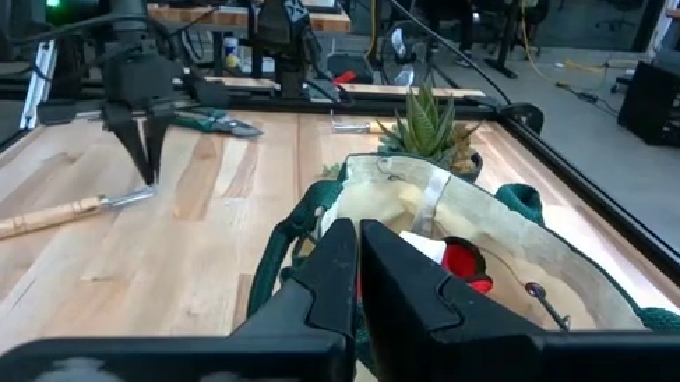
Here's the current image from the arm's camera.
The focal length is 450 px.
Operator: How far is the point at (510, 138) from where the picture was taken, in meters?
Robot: around 0.744 m
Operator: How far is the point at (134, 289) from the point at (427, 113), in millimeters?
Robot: around 329 mm
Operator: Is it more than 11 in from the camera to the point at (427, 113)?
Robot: yes
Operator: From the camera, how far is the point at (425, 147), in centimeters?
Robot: around 49.1 cm
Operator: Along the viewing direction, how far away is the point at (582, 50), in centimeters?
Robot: around 467.9 cm
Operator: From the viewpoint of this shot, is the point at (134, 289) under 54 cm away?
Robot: yes
